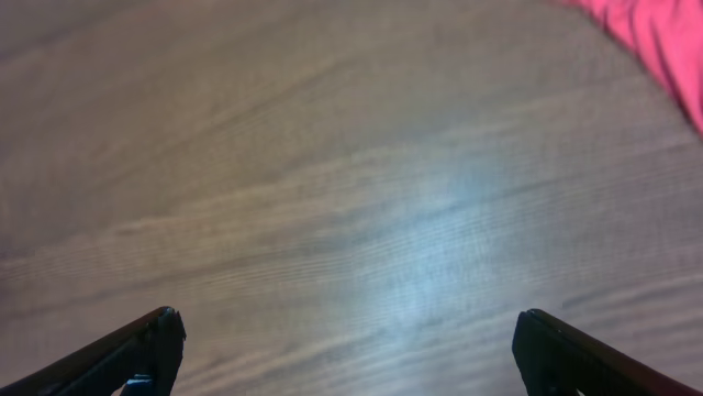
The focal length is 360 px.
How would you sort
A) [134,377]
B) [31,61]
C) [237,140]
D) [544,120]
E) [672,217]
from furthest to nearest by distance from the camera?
[31,61], [237,140], [544,120], [672,217], [134,377]

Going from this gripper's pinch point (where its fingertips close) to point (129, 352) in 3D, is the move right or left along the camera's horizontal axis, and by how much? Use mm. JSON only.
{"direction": "left", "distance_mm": 45}

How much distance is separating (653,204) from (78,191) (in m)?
0.614

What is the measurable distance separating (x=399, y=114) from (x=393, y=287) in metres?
0.167

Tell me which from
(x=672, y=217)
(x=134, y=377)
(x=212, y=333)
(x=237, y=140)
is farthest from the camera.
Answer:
(x=237, y=140)

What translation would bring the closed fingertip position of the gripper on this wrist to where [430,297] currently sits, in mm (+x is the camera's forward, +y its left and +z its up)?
(201, -68, -49)

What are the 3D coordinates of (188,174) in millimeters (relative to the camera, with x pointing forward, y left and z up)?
(413, 186, 26)

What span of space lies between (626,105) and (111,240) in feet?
1.781

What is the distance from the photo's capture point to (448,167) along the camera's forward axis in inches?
12.76

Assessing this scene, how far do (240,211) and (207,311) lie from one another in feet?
0.343

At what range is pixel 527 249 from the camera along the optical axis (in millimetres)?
285

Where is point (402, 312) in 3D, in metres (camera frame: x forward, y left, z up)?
(0.298, -0.045, -0.097)

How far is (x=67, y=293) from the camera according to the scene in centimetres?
41.4

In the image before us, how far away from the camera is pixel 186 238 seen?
0.387 m

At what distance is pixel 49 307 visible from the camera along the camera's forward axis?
415mm

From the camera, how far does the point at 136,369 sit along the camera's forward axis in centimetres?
7.6

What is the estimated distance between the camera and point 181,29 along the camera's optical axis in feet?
1.634

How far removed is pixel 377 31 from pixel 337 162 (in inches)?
6.24

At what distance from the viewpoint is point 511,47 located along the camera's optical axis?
34.1cm

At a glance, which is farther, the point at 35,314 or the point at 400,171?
the point at 35,314

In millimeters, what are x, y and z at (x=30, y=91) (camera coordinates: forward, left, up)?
(563, 507, 167)

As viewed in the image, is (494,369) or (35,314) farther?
(35,314)

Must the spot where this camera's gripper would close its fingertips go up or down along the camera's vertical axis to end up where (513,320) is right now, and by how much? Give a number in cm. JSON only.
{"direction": "down", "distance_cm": 6.0}

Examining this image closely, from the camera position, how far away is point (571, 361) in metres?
0.072

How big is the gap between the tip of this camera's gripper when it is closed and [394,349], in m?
0.220

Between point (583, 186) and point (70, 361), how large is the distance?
12.97 inches
